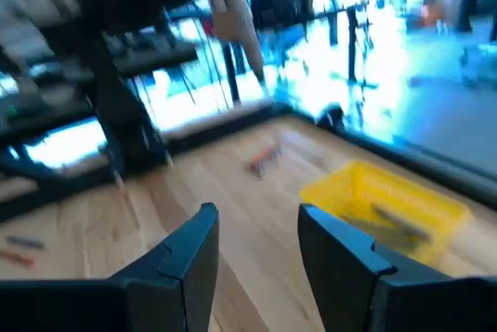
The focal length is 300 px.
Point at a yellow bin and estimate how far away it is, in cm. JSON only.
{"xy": [361, 187], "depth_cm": 42.9}
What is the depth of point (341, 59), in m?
3.710
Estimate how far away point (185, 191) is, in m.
0.539
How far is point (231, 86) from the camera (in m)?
2.766
